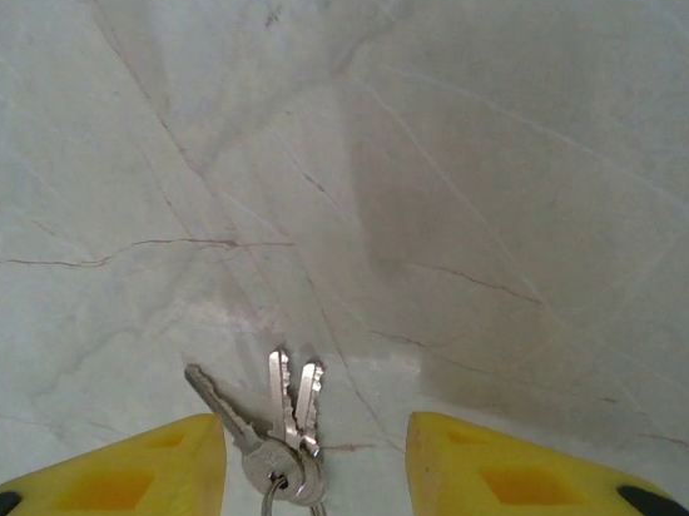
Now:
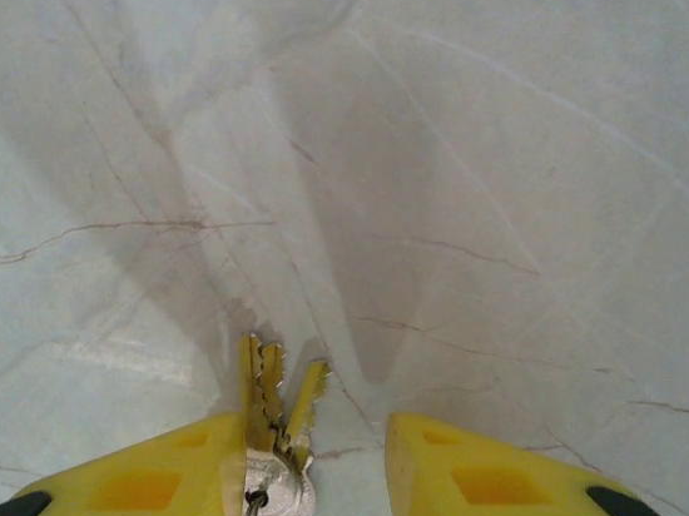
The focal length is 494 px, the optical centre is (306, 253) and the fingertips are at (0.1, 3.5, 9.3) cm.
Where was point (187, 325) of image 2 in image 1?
[226, 326]
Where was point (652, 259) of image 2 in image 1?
[662, 294]
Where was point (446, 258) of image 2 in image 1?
[448, 283]
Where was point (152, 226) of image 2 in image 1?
[196, 242]
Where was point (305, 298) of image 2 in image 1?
[320, 310]
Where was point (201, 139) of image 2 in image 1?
[231, 172]
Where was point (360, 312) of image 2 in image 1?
[369, 326]
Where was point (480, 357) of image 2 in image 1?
[482, 376]
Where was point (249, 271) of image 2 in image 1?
[274, 284]
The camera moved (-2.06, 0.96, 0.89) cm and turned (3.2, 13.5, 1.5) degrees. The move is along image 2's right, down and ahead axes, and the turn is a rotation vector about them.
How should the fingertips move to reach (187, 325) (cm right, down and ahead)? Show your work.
In image 1: (226, 326)
Lens distortion: small
With the camera's turn undone = (226, 326) rotated by (-3.2, -13.5, -1.5) degrees = (100, 365)
Disparity in x = 100 - 187 = -87 px
Pixels from centre = 100 - 306 = -206 px
Depth = (focal length × move right - pixels from centre × move ahead) / disparity = (494 × (-2.06) - (-206) × 0.89) / (-87) = (-1017.64 - (-183.34)) / (-87) = -834.3 / (-87) = 9.6 cm
Right of the camera = (x - centre x) × depth / focal length = (187 - 306) × 9.6 / 494 = -2.3 cm
Down from the camera = (y - centre y) × depth / focal length = (325 - 253) × 9.6 / 494 = 1.4 cm
Offset = (right, down, depth) - fingertips = (-2.3, 1.4, 9.6) - (0.1, 3.5, 9.3) = (-2.4, -2.1, 0.3) cm
Between the fingers? maybe
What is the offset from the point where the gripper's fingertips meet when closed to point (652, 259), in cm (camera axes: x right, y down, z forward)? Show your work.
In image 1: (662, 294)
Lens distortion: small
With the camera's turn undone = (662, 294) rotated by (-3.2, -13.5, -1.5) degrees = (511, 308)
Disparity in x = 511 - 652 = -141 px
Pixels from centre = 511 - 306 = 205 px
Depth = (focal length × move right - pixels from centre × move ahead) / disparity = (494 × (-2.06) - 205 × 0.89) / (-141) = (-1017.64 - 182.45) / (-141) = -1200.09 / (-141) = 8.5 cm
Right of the camera = (x - centre x) × depth / focal length = (652 - 306) × 8.5 / 494 = 6.0 cm
Down from the camera = (y - centre y) × depth / focal length = (259 - 253) × 8.5 / 494 = 0.1 cm
Offset = (right, down, depth) - fingertips = (6.0, 0.1, 8.5) - (0.1, 3.5, 9.3) = (5.9, -3.4, -0.8) cm
Between the fingers? no
